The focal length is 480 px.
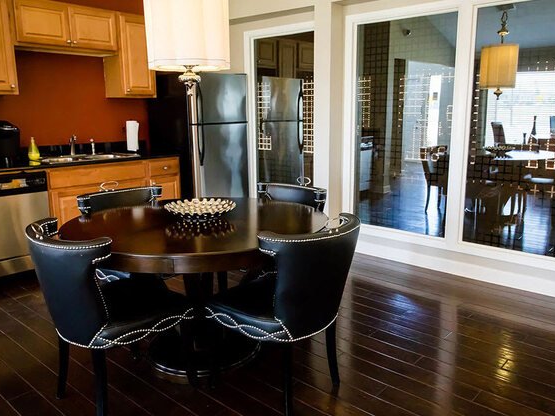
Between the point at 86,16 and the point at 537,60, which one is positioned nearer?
the point at 537,60

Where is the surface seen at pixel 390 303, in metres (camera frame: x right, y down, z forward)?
(0.79, 0.67, 3.33)

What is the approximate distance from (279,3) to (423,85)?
161 cm

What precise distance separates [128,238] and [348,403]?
1.26 meters

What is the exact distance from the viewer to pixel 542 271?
3476 millimetres

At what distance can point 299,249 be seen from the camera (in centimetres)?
186

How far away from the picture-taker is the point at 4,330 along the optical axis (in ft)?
9.87

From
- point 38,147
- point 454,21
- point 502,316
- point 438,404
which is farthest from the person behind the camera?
point 38,147

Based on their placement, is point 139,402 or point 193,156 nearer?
point 139,402

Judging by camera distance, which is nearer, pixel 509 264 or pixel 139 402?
pixel 139 402

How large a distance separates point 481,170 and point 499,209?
34cm

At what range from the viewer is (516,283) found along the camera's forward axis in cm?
360

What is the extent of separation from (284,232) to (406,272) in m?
2.10

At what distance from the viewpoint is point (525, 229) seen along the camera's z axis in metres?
3.61

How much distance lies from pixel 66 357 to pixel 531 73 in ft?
11.3

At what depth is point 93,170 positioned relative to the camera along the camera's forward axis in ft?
14.0

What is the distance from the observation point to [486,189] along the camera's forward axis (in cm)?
374

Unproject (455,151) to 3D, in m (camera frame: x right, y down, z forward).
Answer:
(1.42, -0.45, 3.79)

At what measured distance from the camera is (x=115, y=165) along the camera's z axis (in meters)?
4.43

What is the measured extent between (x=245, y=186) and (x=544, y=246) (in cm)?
295

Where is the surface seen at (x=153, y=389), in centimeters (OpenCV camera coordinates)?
(-61, 89, 236)

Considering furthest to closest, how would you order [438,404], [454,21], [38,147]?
1. [38,147]
2. [454,21]
3. [438,404]

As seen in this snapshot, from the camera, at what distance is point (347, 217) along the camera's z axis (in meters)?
2.26
